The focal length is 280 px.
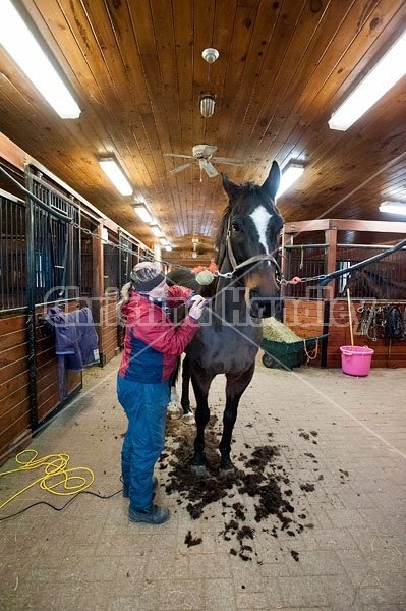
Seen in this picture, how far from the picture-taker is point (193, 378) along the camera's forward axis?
194 centimetres

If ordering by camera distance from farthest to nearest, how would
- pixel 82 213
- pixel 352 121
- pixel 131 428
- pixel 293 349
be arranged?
pixel 293 349, pixel 82 213, pixel 352 121, pixel 131 428

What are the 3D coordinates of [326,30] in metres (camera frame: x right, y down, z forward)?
(0.88, -1.97, 2.00)

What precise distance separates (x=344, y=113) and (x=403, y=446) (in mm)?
3160

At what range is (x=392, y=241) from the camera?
7.93 meters

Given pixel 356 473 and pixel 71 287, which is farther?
pixel 71 287

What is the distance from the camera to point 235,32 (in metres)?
2.03

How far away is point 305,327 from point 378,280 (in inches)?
63.4

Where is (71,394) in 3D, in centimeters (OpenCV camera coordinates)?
(-149, 101, 319)

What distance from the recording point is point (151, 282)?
1.45 m

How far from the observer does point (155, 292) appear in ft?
4.76

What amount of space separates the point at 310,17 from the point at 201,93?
1083mm

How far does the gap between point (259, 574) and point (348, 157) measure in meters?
4.56

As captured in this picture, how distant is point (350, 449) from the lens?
7.55 feet

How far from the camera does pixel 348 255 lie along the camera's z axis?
8203mm

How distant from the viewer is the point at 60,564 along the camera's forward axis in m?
1.29

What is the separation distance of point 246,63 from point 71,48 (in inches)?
54.7

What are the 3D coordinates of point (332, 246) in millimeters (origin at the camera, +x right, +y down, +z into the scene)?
(2136, -967, 4637)

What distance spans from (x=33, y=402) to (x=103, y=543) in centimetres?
140

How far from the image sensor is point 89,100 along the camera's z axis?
2.78 m

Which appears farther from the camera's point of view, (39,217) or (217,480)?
(39,217)

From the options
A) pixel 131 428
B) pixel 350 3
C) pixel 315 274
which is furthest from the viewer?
pixel 315 274

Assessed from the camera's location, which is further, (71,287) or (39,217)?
(71,287)
